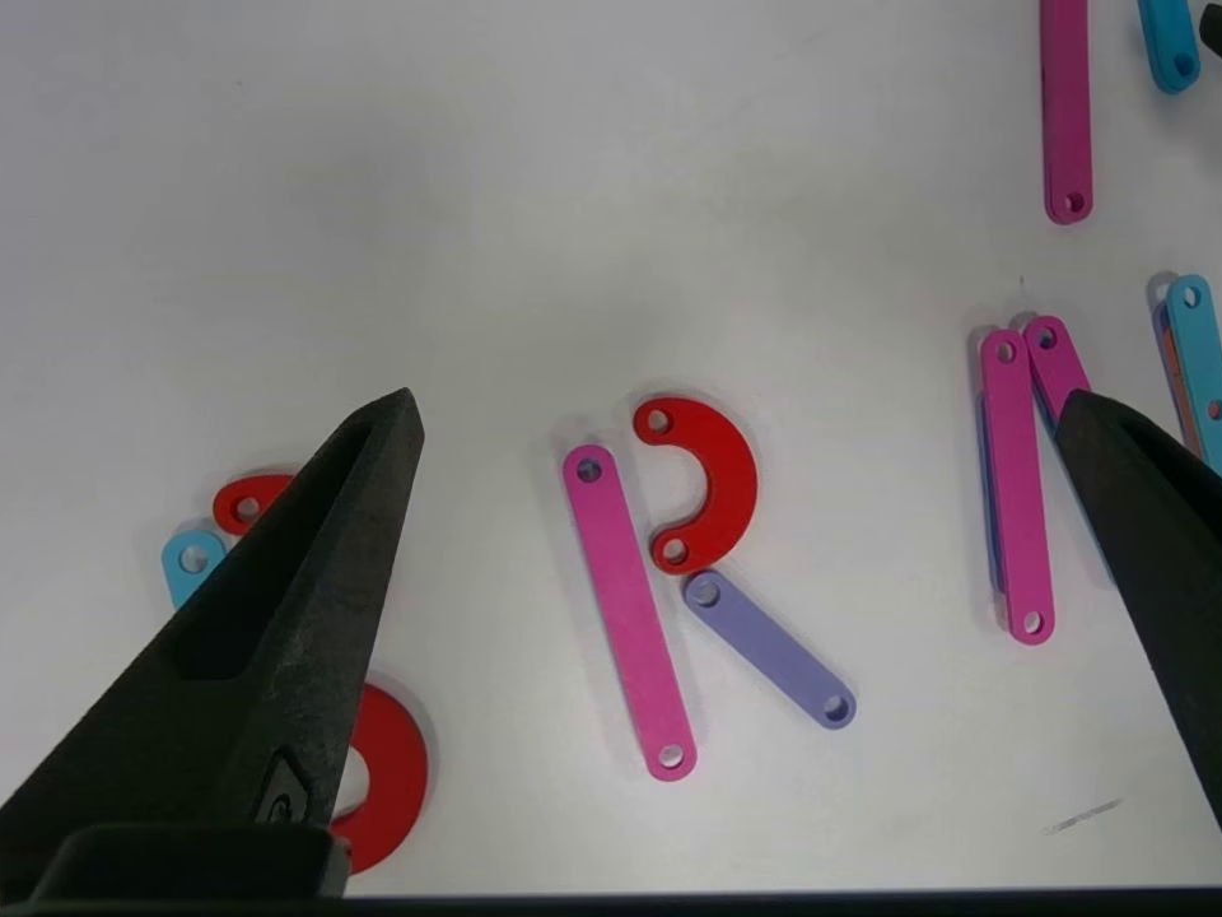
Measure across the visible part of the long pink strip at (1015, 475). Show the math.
Physical span ≈ 13.1 cm
Edge pixels: (1001, 330), (1032, 643)
Span in the image = √((1032 − 1001)² + (643 − 330)²) = 315 px
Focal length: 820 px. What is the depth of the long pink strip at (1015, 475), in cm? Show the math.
Depth = focal length × physical span / span in the image = 820 × 13.1 / 315 = 34.1 cm
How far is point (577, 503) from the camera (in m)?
0.305
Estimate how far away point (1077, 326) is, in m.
0.354
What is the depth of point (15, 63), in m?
0.286
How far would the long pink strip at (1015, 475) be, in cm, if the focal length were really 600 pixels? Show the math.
Depth = focal length × physical span / span in the image = 600 × 13.1 / 315 = 25.0 cm
